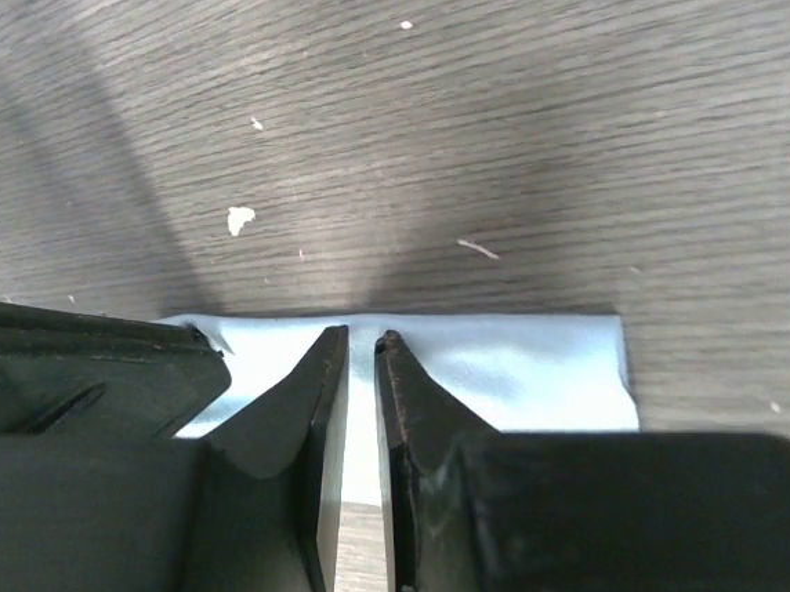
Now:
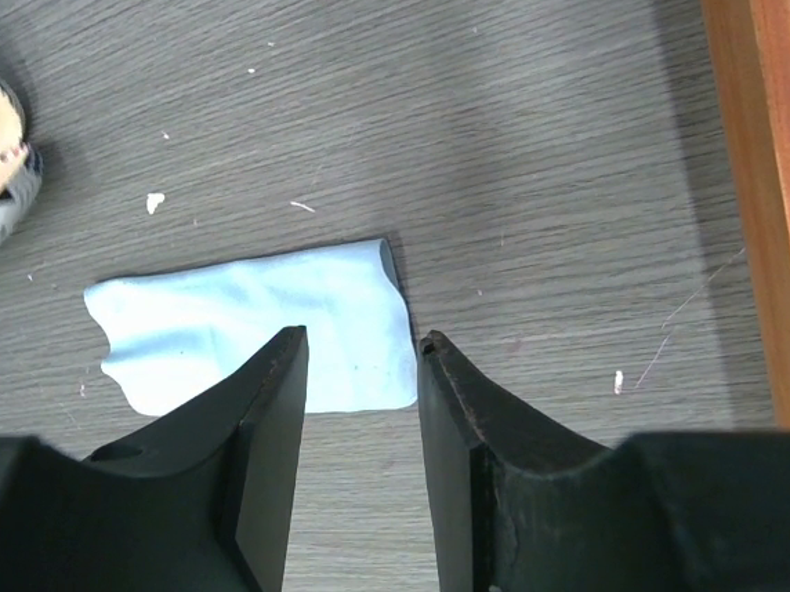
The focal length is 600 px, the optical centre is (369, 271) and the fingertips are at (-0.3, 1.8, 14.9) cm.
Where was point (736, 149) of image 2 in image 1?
out of view
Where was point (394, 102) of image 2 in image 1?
[674, 93]
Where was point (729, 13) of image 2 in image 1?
out of view
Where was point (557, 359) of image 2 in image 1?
out of view
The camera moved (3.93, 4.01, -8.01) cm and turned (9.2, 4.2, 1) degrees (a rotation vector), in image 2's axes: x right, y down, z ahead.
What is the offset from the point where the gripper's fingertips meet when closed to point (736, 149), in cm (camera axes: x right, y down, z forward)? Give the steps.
In image 1: out of view, so can't triangulate
Depth ≈ 15.7 cm
Right of the camera = (x − centre x) × depth ÷ focal length = (736 − 369) × 15.7 ÷ 600 = 9.6 cm
Down from the camera = (y − centre y) × depth ÷ focal length = (149 − 271) × 15.7 ÷ 600 = -3.2 cm
From the fingertips = (right, down, depth) − fingertips = (9.6, -3.2, 15.7) − (-0.3, 1.8, 14.9) = (9.9, -5.0, 0.8) cm
Is that point where the fingertips would close? no
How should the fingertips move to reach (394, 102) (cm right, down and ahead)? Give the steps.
In image 1: (674, 93)
Lens distortion: small
Corrected for the turn = (674, 93) rotated by (-9.2, -4.2, -1) degrees = (609, 193)
Parallax in x = 609 − 394 = 215 px
Pixels from centre = 609 − 369 = 240 px
Depth = (focal length × move right − pixels from centre × move ahead) ÷ parallax = (600 × 3.93 − 240 × (-8.01)) ÷ 215 = (2358 − (-1922.4)) ÷ 215 = 4280.4 ÷ 215 = 19.9 cm
Right of the camera = (x − centre x) × depth ÷ focal length = (394 − 369) × 19.9 ÷ 600 = 0.8 cm
Down from the camera = (y − centre y) × depth ÷ focal length = (102 − 271) × 19.9 ÷ 600 = -5.6 cm
From the fingertips = (right, down, depth) − fingertips = (0.8, -5.6, 19.9) − (-0.3, 1.8, 14.9) = (1.1, -7.4, 5.0) cm
Is that point where the fingertips would close? no
